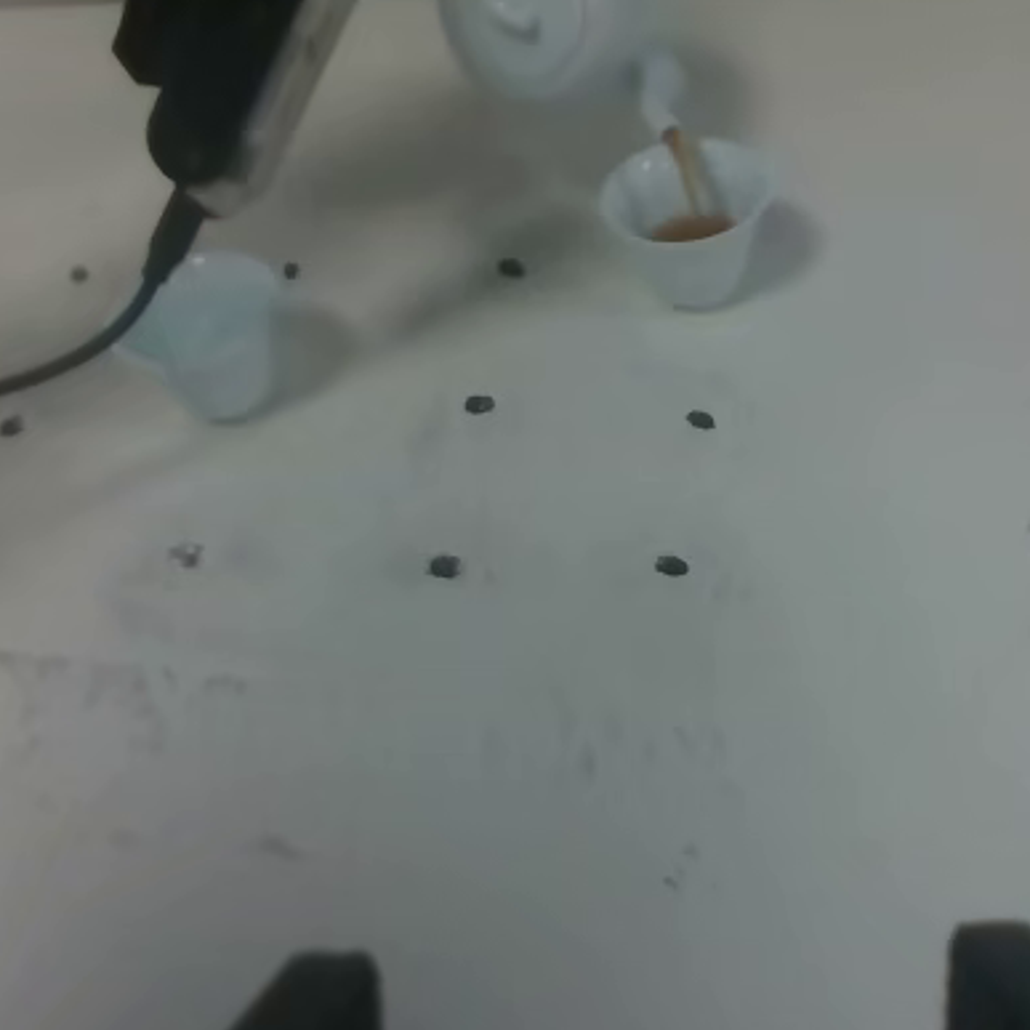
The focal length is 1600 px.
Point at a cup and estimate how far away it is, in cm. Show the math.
Pixel: (206, 331)
Opposite edges: (174, 392), (272, 277)
Size in pixels = sqrt((272 - 174)^2 + (392 - 277)^2) = 151 px
Real size ≈ 5.3 cm
Distance from the camera = focal length * real size / size in pixels = 1600 * 5.3 / 151 = 56.2 cm
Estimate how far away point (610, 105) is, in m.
0.654
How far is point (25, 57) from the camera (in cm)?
75.0
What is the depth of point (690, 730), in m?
0.447
